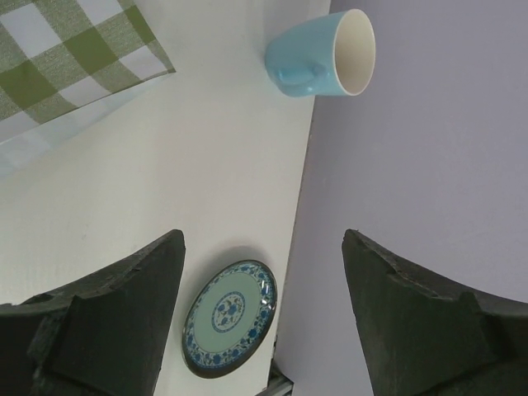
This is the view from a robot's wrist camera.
Q1. Which way is the light blue mug seen at (325, 55) from the fingertips, left or right, and how far?
A1. right by 5.9 centimetres

Q2. I need the distance from the fingertips to the cloth seen at (72, 53).
A2. approximately 21.3 centimetres

Q3. Along the line the hand is pointing, how far ahead of the fingertips does the light blue mug seen at (325, 55) lie?
A3. approximately 21.6 centimetres

Q4. Is the fingertip distance to the plate seen at (229, 318) shorter than 63 centimetres? Answer yes or no.
A4. yes

